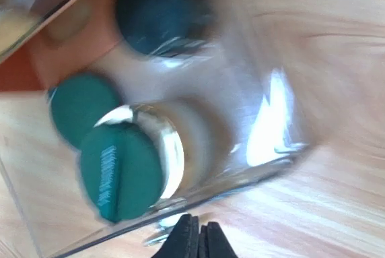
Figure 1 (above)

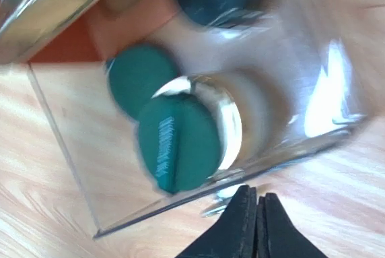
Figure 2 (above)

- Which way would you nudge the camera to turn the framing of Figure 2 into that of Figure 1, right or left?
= right
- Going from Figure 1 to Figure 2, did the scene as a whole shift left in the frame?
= no
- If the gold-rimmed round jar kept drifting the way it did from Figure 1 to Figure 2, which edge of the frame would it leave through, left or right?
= right
